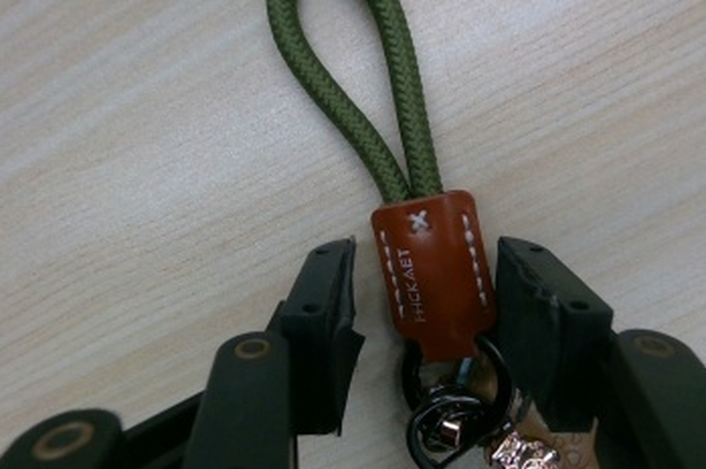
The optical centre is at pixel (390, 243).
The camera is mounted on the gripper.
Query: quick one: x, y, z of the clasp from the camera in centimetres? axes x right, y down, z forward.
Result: (1.4, 3.5, 9.3)
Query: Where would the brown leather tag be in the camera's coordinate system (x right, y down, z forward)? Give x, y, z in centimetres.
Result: (1.1, 0.7, 9.8)
